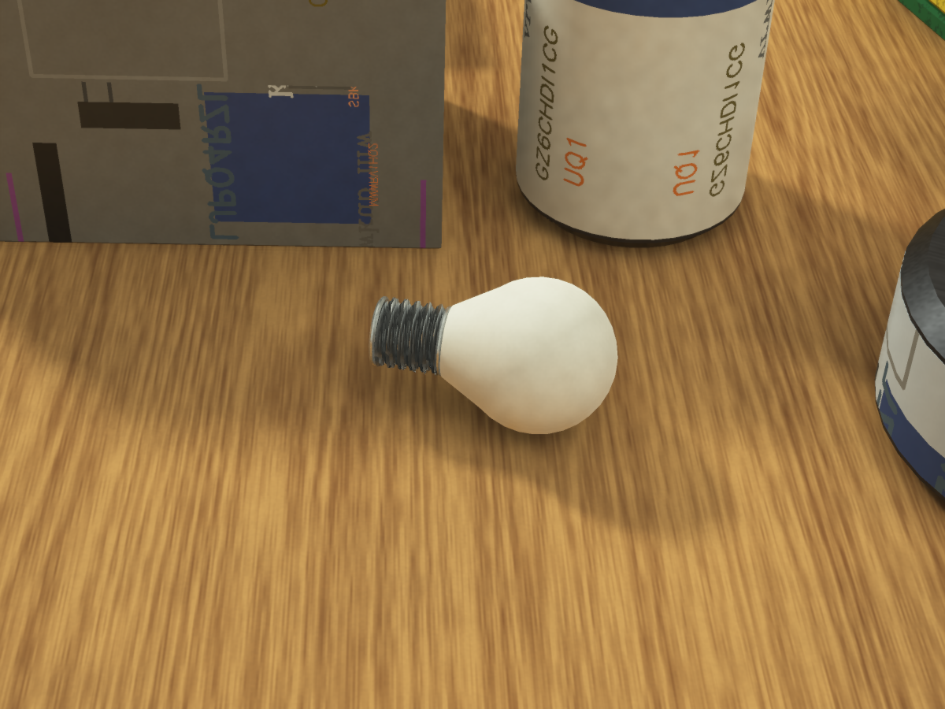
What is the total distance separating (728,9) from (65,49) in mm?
134

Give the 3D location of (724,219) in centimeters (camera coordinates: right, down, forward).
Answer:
(5.6, -3.0, 35.6)

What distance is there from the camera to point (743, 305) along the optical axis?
33.9cm

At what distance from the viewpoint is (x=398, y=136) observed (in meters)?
0.334

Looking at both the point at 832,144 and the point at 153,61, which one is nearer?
the point at 153,61

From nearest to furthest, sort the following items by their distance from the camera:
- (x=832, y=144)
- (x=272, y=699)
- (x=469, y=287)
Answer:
(x=272, y=699) < (x=469, y=287) < (x=832, y=144)

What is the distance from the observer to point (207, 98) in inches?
12.90

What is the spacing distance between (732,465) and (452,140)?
0.418 feet

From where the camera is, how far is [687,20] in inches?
12.45

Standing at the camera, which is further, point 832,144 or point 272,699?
point 832,144

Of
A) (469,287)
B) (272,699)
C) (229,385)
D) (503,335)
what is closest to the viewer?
(272,699)

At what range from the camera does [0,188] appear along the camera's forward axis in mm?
341

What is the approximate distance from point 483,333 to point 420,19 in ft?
0.228

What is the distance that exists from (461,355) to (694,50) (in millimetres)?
82

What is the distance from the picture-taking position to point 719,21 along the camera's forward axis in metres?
0.319

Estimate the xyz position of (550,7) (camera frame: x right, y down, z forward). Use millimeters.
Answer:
(16, -71, 327)

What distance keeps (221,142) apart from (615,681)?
0.477 ft

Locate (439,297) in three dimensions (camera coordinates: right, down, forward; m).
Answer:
(-0.007, -0.012, 0.339)

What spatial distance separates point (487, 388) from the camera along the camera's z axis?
29.1 cm

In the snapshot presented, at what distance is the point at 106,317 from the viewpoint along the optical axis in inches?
12.99

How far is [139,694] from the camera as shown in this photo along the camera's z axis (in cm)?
25.4

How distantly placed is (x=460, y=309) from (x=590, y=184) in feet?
0.199

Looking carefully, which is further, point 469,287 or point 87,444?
point 469,287
